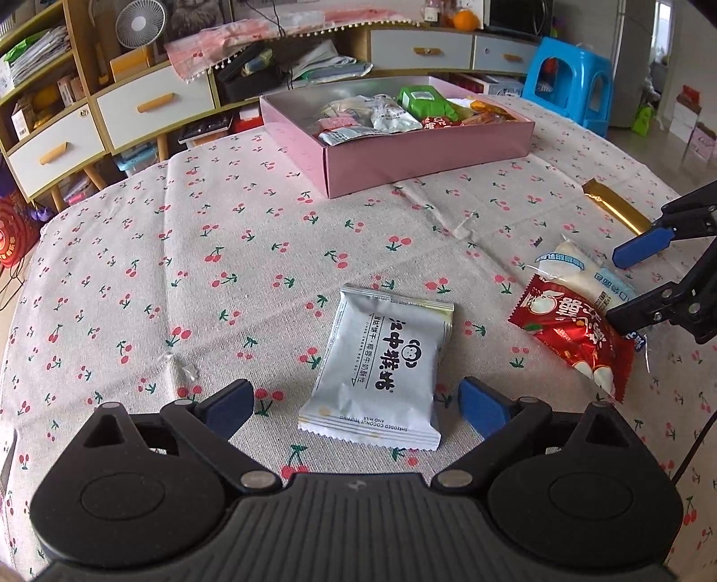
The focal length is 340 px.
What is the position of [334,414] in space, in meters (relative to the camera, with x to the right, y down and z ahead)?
(-0.009, 0.047, 0.138)

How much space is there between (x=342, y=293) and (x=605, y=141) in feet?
1.58

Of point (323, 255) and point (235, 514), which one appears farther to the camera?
point (323, 255)

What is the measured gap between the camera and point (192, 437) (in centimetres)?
7.3

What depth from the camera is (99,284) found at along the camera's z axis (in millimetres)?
207

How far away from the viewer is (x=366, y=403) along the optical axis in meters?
0.14

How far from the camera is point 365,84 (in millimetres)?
364

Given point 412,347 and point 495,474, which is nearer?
point 495,474

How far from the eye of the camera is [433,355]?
14.7cm

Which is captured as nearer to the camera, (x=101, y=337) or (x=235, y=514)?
(x=235, y=514)

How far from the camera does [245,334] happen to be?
6.91 inches

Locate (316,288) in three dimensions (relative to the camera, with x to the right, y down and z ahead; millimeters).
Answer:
(-23, -9, 194)

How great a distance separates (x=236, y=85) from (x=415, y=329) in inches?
40.16

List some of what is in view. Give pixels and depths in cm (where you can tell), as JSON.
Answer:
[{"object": "blue stool", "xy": [569, 83]}, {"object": "grey snack packet", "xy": [379, 367], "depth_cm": 14.6}]

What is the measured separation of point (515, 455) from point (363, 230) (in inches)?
7.15

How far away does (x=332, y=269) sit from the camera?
0.667 ft

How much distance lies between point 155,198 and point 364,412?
11.41 inches

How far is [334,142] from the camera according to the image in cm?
22.0
